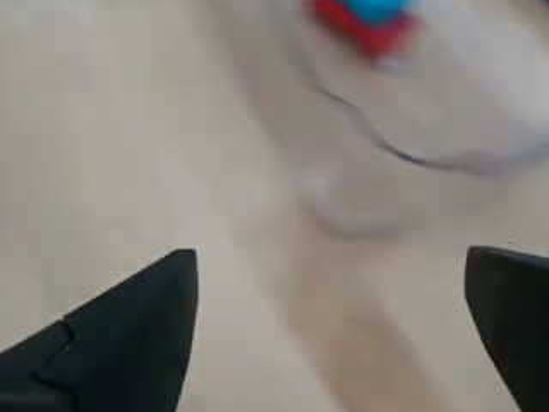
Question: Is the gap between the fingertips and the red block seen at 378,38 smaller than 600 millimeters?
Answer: Yep

